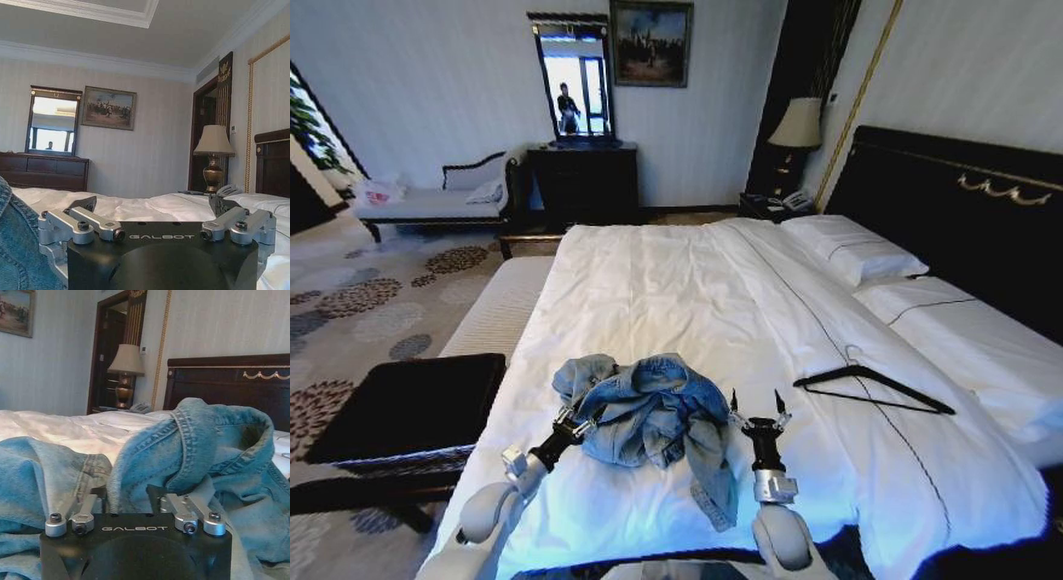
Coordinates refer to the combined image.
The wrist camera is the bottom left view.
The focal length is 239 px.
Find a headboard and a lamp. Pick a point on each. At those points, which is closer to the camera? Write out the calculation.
Headboard: at (234, 380), depth ~ 190.7 cm
Lamp: at (126, 365), depth ~ 260.3 cm
Compare the depths: 190.7 < 260.3
Closer: headboard
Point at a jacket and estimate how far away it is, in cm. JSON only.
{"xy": [186, 453], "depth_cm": 25.0}
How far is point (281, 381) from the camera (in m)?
1.641
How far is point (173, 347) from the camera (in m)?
2.473
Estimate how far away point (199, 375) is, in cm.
217.4
